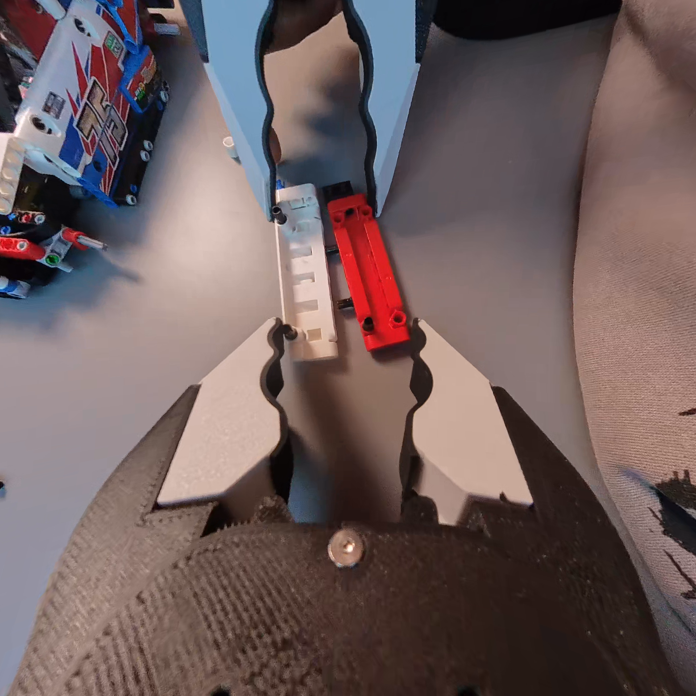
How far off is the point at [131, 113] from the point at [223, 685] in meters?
Approx. 0.267 metres.
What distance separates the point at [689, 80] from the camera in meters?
Approx. 0.128 metres.
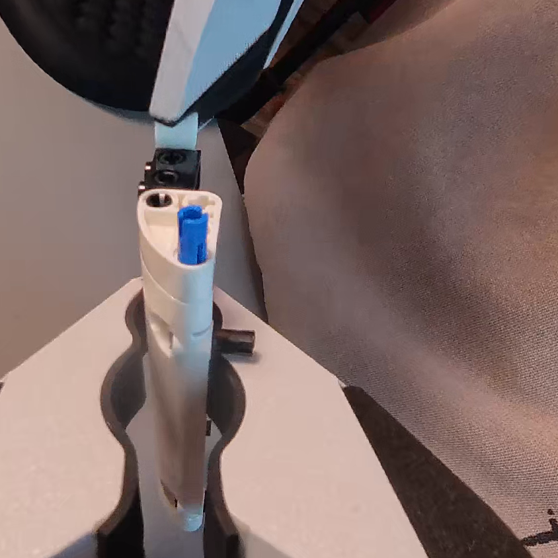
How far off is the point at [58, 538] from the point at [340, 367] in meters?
Approx. 0.196 metres.
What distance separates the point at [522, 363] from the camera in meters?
Approx. 0.221 metres.
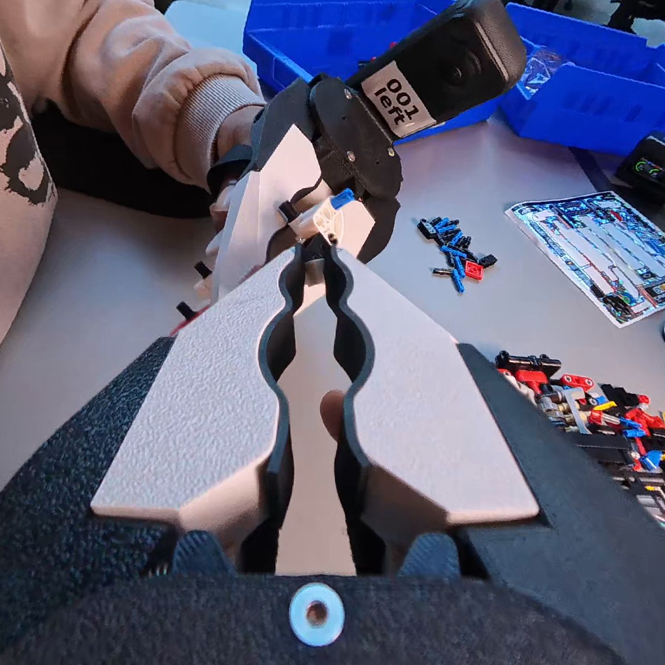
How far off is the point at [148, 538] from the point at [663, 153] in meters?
Approx. 0.703 metres.
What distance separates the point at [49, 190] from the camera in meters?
Approx. 0.301 metres.
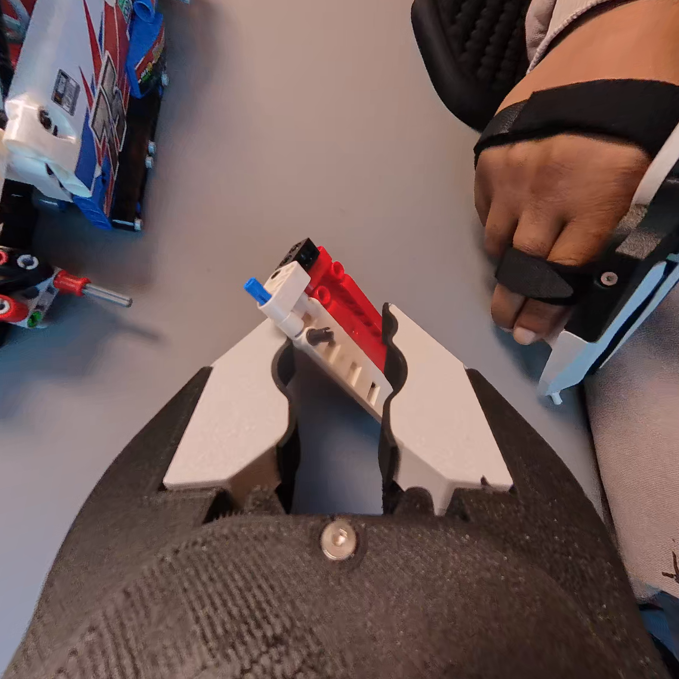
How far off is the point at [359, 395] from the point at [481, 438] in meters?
Approx. 0.055 metres.
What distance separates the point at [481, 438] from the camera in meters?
Approx. 0.072 metres.
